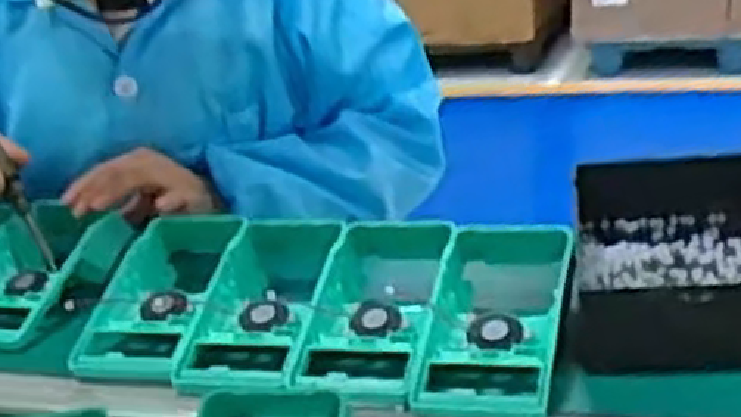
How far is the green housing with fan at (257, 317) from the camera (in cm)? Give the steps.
Edge pixels: (175, 387), (343, 225)
Physical size ~ 15.9 cm
Size in pixels = sqrt((343 - 175)**2 + (387 - 225)**2) = 233 px
Focal length ~ 1180 px
Distance = focal length * physical size / size in pixels = 1180 * 15.9 / 233 = 80.5 cm
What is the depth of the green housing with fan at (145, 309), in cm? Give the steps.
Edge pixels: (197, 216), (114, 381)
Physical size ~ 13.0 cm
Size in pixels = sqrt((197 - 114)**2 + (381 - 216)**2) = 185 px
Distance = focal length * physical size / size in pixels = 1180 * 13.0 / 185 = 82.9 cm
